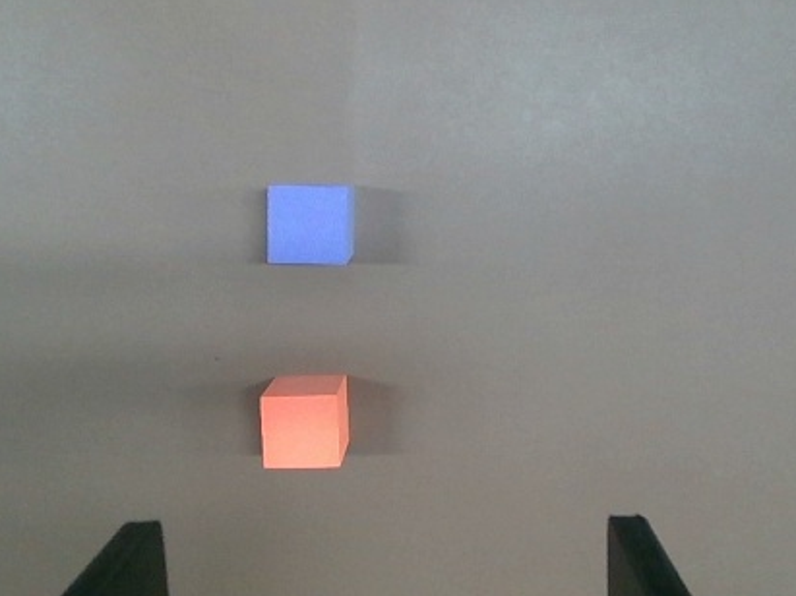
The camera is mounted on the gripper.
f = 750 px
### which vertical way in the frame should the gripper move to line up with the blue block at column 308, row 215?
up

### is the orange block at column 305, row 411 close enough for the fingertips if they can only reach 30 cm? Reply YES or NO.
NO

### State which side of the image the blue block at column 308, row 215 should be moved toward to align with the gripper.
right

